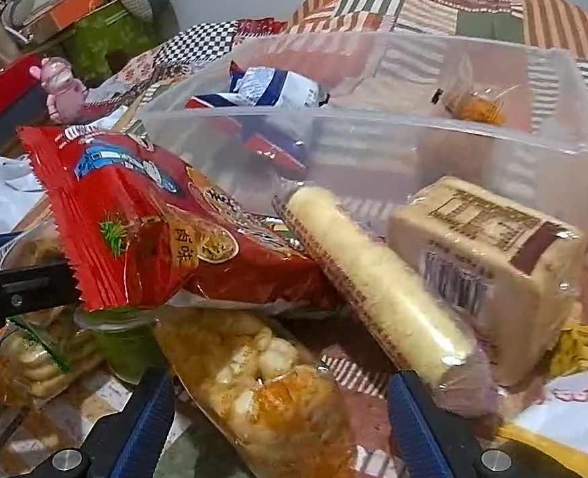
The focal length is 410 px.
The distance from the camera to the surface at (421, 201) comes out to 0.16 meters.
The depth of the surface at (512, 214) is 0.14 meters.
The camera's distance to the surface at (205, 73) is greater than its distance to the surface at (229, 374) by 0.17 meters.
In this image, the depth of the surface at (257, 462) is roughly 0.10 meters.
